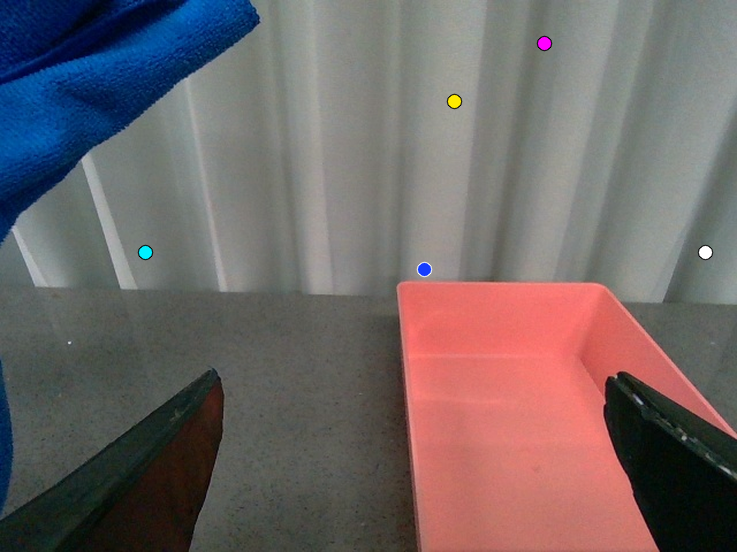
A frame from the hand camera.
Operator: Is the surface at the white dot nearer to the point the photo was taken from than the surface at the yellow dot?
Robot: no
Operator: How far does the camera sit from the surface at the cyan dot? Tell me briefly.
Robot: Maybe 709 millimetres.
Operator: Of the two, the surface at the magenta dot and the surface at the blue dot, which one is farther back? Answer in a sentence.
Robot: The farther one is the surface at the blue dot.
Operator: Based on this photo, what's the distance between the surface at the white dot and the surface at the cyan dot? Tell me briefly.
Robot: About 837 millimetres.
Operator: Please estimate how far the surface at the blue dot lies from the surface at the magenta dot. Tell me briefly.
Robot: ~335 millimetres
